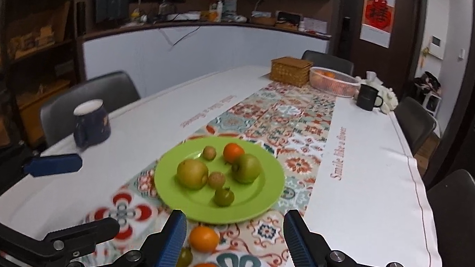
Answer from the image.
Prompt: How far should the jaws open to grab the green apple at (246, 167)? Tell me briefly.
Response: It's about 4.9 cm across.

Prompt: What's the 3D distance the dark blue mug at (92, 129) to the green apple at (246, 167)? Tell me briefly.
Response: It comes to 35.8 cm.

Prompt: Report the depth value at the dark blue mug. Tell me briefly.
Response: Roughly 41.2 cm from the viewpoint.

